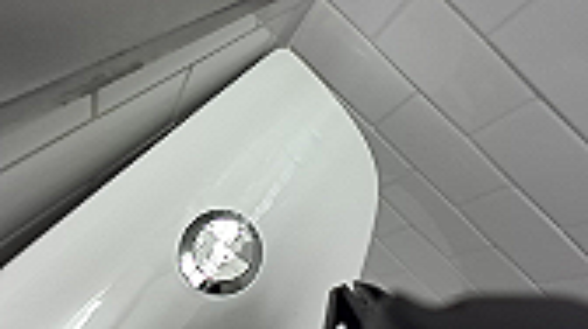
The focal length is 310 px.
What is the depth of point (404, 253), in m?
0.53
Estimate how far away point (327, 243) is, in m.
0.27
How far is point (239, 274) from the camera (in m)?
0.22
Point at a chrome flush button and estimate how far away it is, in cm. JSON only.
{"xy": [218, 250], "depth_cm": 22.1}
